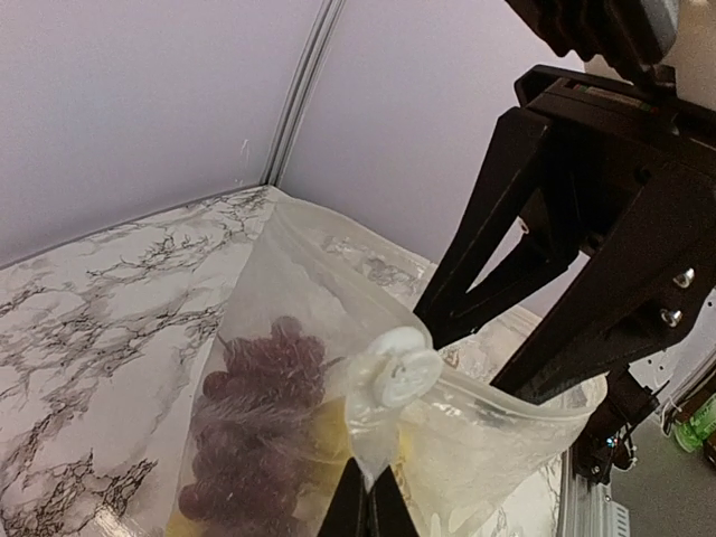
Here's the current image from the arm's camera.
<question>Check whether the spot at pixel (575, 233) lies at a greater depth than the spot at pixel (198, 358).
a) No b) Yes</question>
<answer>a)</answer>
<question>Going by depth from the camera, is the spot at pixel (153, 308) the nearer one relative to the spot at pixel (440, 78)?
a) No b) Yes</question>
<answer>b)</answer>
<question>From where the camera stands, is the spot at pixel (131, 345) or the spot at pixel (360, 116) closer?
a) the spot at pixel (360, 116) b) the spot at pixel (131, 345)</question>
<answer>b)</answer>
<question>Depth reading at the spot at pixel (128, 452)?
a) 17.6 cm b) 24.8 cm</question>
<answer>b)</answer>
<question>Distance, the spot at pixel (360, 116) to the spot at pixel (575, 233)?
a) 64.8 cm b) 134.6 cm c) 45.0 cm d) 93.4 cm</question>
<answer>a)</answer>
